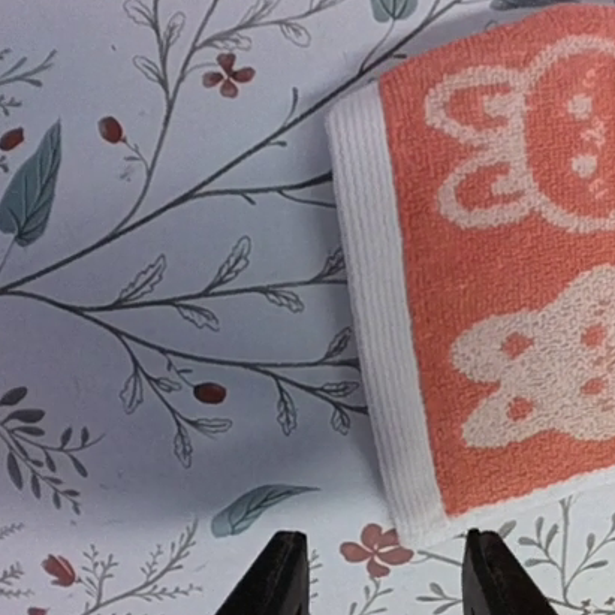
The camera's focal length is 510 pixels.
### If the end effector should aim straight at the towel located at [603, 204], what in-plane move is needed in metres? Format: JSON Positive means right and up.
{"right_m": 0.055, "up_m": 0.056}

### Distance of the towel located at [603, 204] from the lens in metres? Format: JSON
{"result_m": 0.120}

